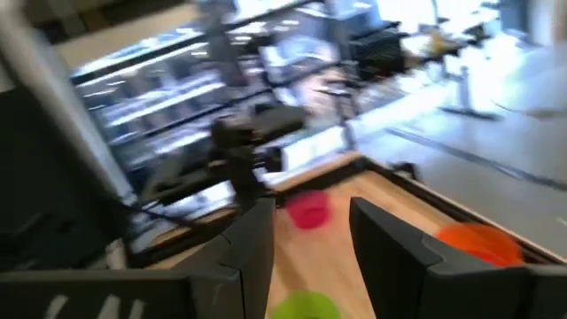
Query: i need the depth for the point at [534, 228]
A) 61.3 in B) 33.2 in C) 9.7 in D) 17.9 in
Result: A) 61.3 in
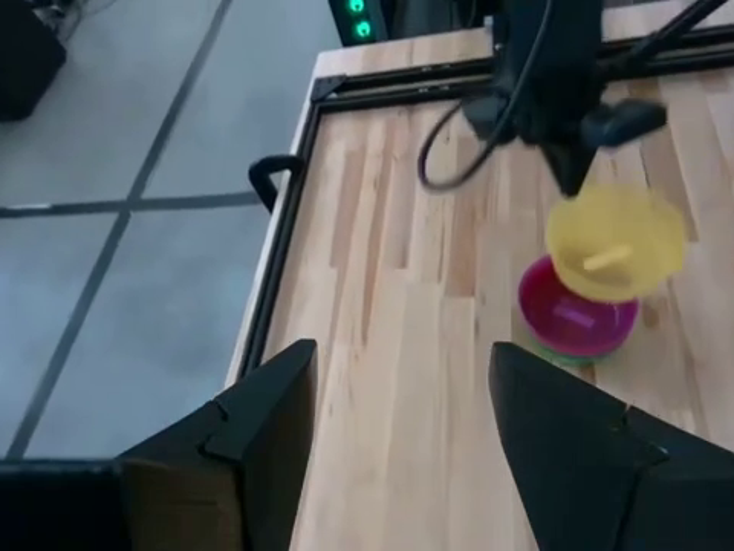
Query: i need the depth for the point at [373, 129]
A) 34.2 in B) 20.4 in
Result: A) 34.2 in
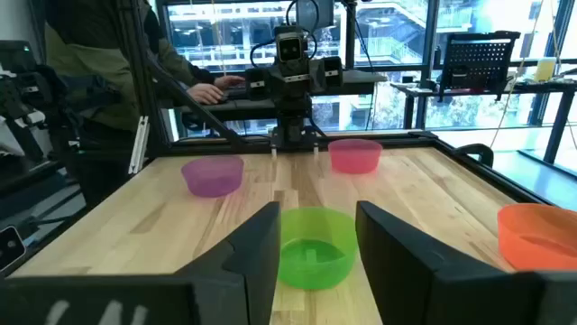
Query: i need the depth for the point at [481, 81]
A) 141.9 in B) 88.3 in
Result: B) 88.3 in
